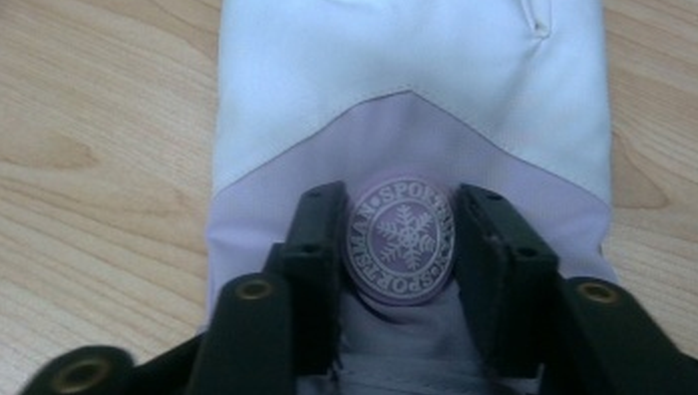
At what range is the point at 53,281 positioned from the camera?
12.3 cm

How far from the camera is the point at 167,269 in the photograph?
124 mm

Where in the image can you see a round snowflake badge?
[402,239]

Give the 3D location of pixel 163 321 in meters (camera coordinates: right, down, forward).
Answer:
(-0.050, 0.034, 0.118)

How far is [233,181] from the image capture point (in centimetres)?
9.7

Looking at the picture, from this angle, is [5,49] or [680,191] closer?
[680,191]

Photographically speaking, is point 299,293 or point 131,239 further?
point 131,239

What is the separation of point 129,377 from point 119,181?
0.09 m

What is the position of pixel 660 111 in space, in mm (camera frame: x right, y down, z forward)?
(102, -28, 140)

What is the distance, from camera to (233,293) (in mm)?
68

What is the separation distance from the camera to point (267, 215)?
97mm

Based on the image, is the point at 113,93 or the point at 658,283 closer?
the point at 658,283

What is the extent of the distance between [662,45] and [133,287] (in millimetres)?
189

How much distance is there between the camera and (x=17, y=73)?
0.15 meters

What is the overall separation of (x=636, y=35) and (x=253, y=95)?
13.8cm

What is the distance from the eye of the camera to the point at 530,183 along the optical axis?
0.325 feet

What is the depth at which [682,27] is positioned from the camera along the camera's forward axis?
15.3cm
